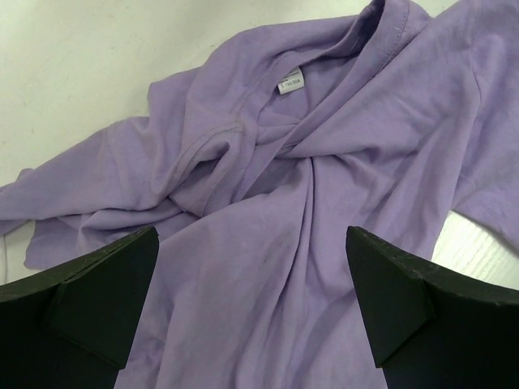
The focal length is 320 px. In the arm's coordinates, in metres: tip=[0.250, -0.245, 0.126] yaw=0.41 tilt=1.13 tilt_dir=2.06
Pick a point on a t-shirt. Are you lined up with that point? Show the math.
T-shirt: at (251, 177)
Where the gripper would land if lowered vertically: (272, 247)
Gap right in the picture ≈ -0.016 m
Gap up in the picture ≈ 0.054 m
Picture right, in the arm's axes = (cos(yaw), sin(yaw)) = (cos(0.41), sin(0.41)) = (0.917, 0.399)
Picture up, in the arm's axes = (-sin(yaw), cos(yaw)) = (-0.399, 0.917)
Move = gap right × picture right + gap up × picture up = -0.016 × (0.917, 0.399) + 0.054 × (-0.399, 0.917) = (-0.036, 0.043) m
Target = tip + move = (0.250, -0.245) + (-0.036, 0.043) = (0.214, -0.202) m
Length of the move = √((-0.036)² + 0.043²) = 0.056 m
Lined up (within 0.02 m)? 0.056 ≥ 0.02, so no
